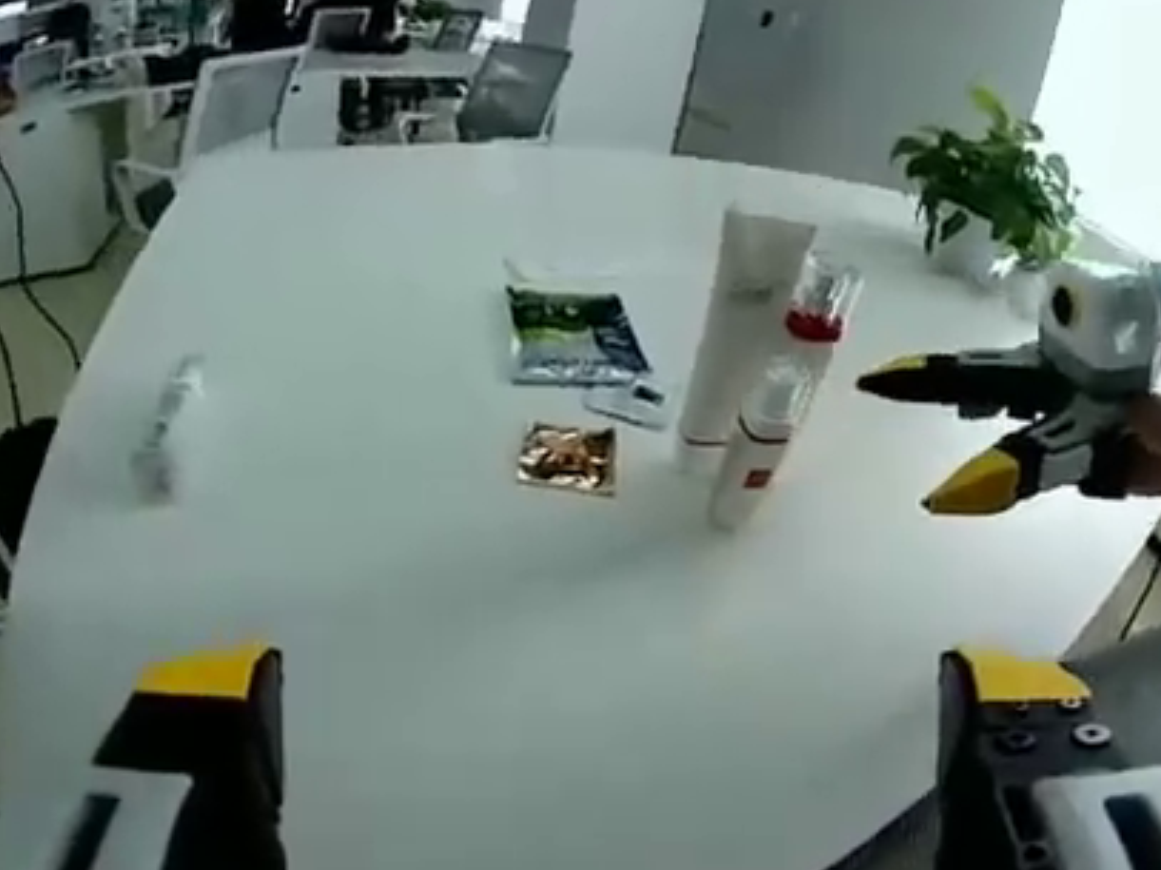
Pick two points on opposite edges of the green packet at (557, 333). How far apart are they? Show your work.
True size ≈ 11.0 cm
Edges: (514, 333), (634, 333)
Size in the image = 634 − 514 = 120 px
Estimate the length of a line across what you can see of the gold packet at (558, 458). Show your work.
True size ≈ 6.6 cm
Edges: (520, 455), (617, 463)
Size in the image = √((617 − 520)² + (463 − 455)²) = 97 px
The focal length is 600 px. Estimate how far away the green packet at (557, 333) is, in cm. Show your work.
Distance = focal length × true size / size in the image = 600 × 11.0 / 120 = 55.0 cm
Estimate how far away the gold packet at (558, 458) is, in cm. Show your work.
Distance = focal length × true size / size in the image = 600 × 6.6 / 97 = 40.8 cm
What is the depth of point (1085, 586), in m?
0.373
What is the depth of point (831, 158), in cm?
289.0
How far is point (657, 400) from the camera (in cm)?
47.8
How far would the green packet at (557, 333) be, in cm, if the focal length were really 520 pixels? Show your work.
Distance = focal length × true size / size in the image = 520 × 11.0 / 120 = 47.7 cm
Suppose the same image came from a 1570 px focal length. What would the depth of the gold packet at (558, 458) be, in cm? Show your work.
Distance = focal length × true size / size in the image = 1570 × 6.6 / 97 = 106.8 cm
